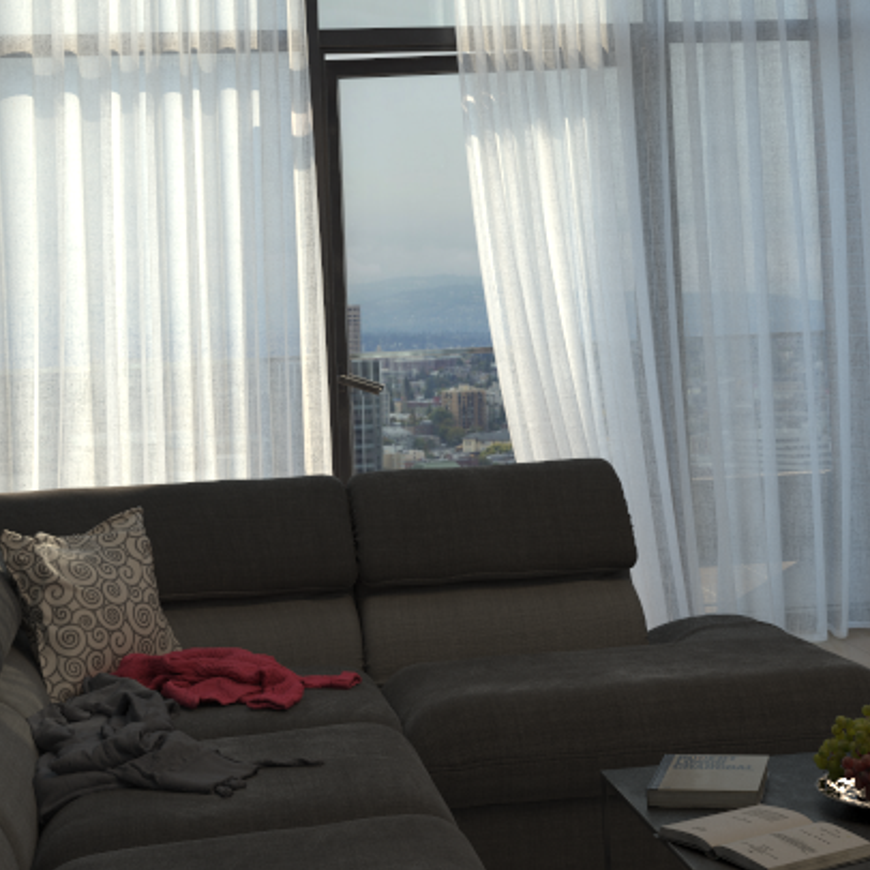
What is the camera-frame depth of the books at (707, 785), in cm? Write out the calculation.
Opposite edges: (651, 780), (765, 781)
Physical size across the line of sight: about 18.8 cm
Size in pixels = sqrt((765 - 651)^2 + (781 - 780)^2) = 114 px
Focal length: about 1900 px
Distance = focal length * physical size / size in pixels = 1900 * 18.8 / 114 = 313.3 cm
